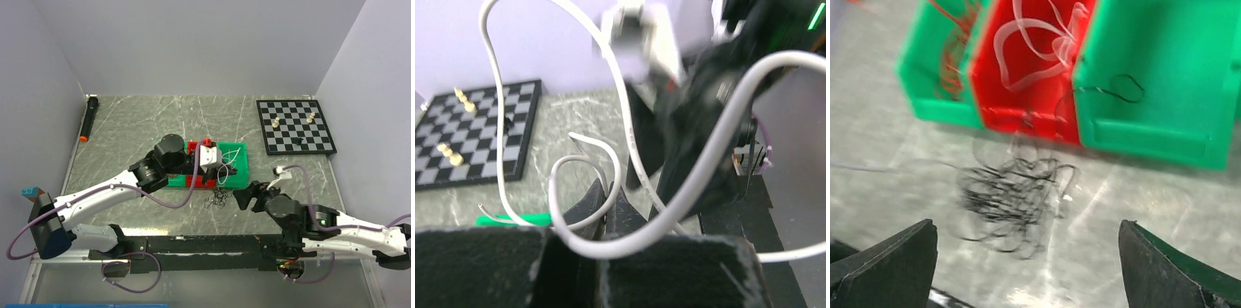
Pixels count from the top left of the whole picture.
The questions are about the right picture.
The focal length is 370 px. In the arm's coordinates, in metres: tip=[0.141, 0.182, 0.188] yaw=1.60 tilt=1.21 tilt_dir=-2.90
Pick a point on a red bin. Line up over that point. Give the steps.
Red bin: pixel (1015, 111)
Going straight down, the gripper lands at: (1149, 260)
Error right in the image ≈ -0.109 m
Error up in the image ≈ 0.145 m
Image right, in the arm's axes = (cos(yaw), sin(yaw)) = (cos(1.60), sin(1.60)) = (-0.029, 1.000)
Image up, in the arm's axes = (-sin(yaw), cos(yaw)) = (-1.000, -0.029)
Move = error right * image right + error up * image up = -0.109 * (-0.029, 1.000) + 0.145 * (-1.000, -0.029) = (-0.142, -0.113) m
New position = tip + move = (0.141, 0.182) + (-0.142, -0.113) = (-0.001, 0.069) m
Distance to move = sqrt((-0.142)^2 + (-0.113)^2) = 0.181 m
Lined up before the move (within 0.02 m)? 0.181 >= 0.02, so no
